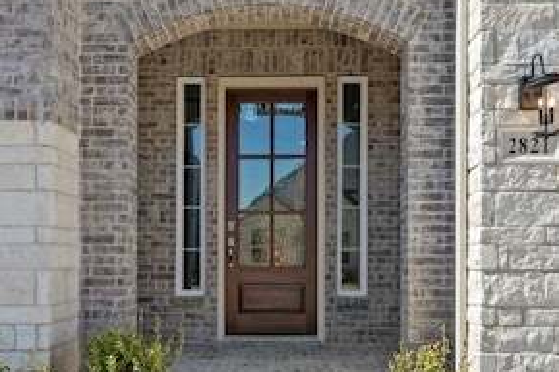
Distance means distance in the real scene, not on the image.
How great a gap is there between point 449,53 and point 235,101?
271 centimetres

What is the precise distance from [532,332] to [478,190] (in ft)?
3.63

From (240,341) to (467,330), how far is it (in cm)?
277

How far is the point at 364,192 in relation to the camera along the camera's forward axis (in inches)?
316

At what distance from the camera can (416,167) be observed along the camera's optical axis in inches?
253

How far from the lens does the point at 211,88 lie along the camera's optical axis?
8.25 metres

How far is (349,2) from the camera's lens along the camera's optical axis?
649 centimetres

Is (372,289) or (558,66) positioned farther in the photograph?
(372,289)

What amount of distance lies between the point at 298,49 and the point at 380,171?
4.92 ft

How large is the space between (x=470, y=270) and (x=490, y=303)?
14.8 inches

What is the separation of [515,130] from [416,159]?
0.90m

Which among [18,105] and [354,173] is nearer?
[18,105]

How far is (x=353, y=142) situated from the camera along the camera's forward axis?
816 centimetres

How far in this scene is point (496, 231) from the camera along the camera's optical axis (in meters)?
5.74

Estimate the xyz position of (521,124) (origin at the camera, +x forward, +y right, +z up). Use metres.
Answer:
(5.79, 1.78, 0.44)

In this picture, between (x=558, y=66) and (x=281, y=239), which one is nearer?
(x=558, y=66)

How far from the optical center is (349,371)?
6668 millimetres

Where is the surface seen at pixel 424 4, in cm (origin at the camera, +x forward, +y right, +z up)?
(648, 118, 147)

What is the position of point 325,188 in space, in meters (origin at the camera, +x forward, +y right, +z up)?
(8.20, 0.49, -0.04)

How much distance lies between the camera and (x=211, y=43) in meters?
8.20

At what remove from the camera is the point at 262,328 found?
8269 mm
